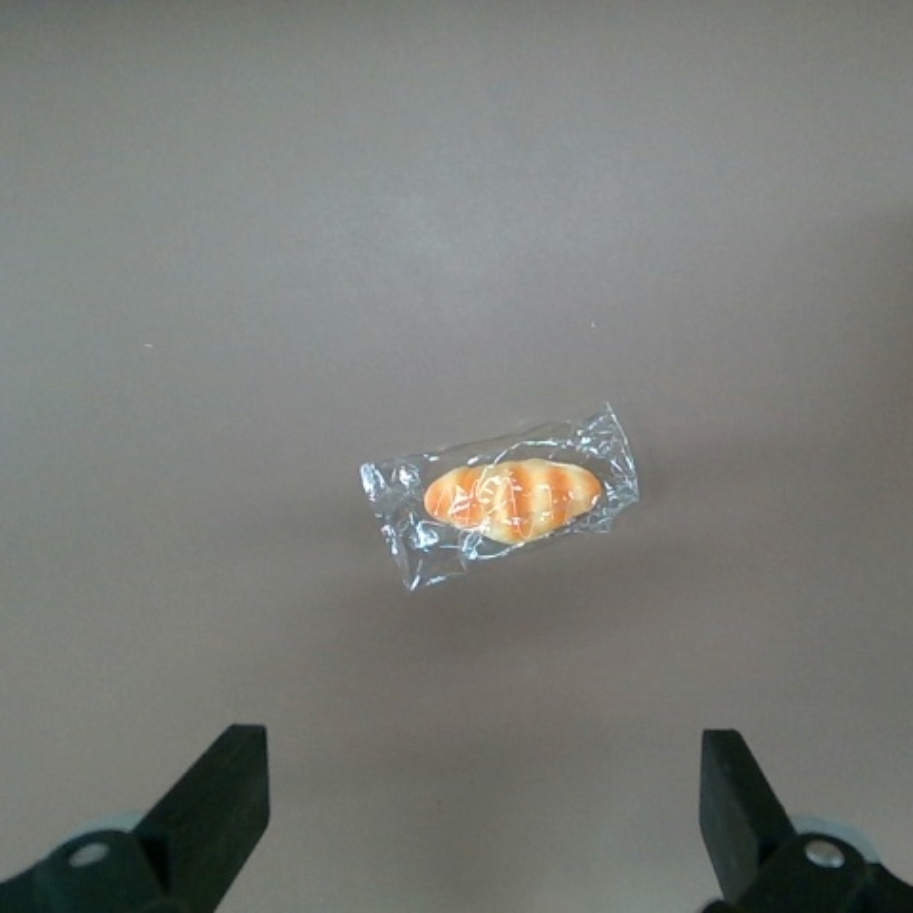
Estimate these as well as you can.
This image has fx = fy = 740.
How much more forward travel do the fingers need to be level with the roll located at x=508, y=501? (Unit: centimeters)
38.0 cm more.

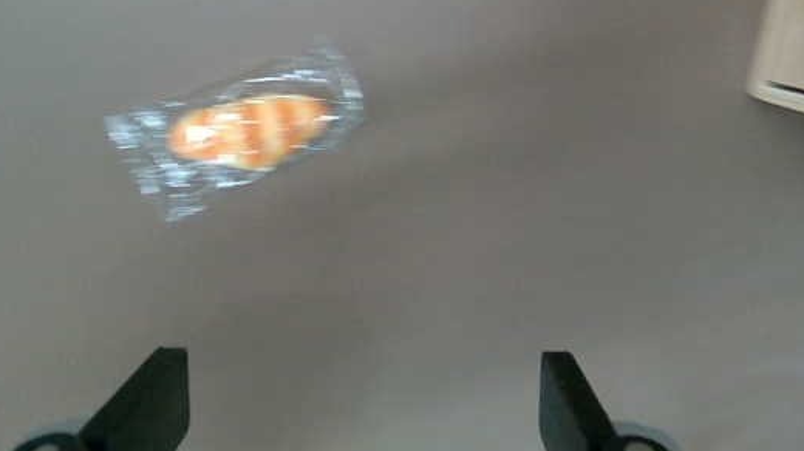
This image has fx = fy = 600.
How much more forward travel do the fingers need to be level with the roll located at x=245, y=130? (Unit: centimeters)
34.0 cm more.

